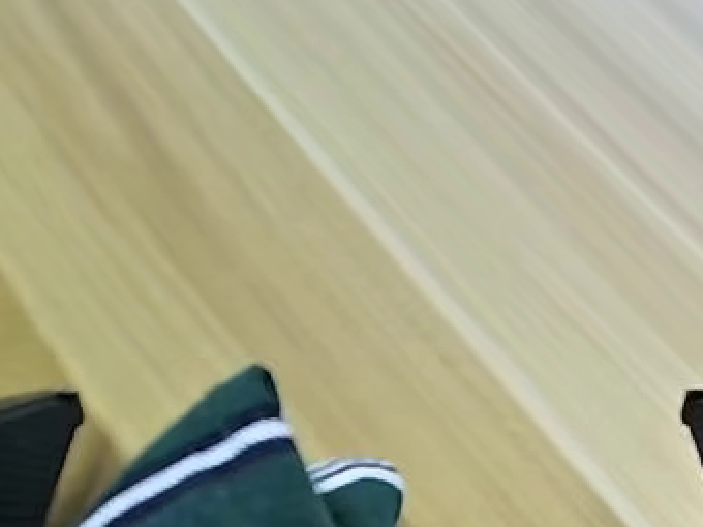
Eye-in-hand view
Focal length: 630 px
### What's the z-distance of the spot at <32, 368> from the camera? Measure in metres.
0.108 metres

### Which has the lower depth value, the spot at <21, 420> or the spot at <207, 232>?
the spot at <21, 420>

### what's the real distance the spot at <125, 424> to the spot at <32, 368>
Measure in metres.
0.019 metres

